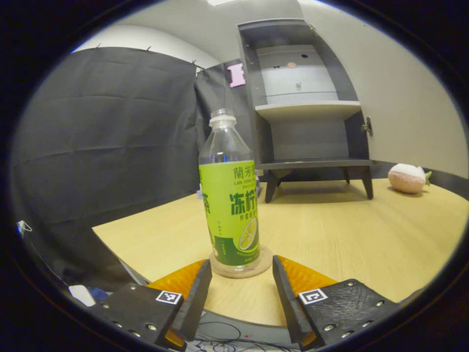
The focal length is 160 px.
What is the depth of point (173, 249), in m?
0.23
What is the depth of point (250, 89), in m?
0.41
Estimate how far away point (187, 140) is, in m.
1.04
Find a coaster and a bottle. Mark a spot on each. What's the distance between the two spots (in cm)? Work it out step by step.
Coaster: pixel (242, 272), depth ~ 15.8 cm
Bottle: pixel (226, 159), depth ~ 14.4 cm
Difference across the image ~ 14.9 cm
Depth difference = 15.8 - 14.4 = 1.4 cm
Total distance = sqrt(difference across the image**2 + depth difference**2) = sqrt(14.9**2 + 1.4**2) = 15.0 cm
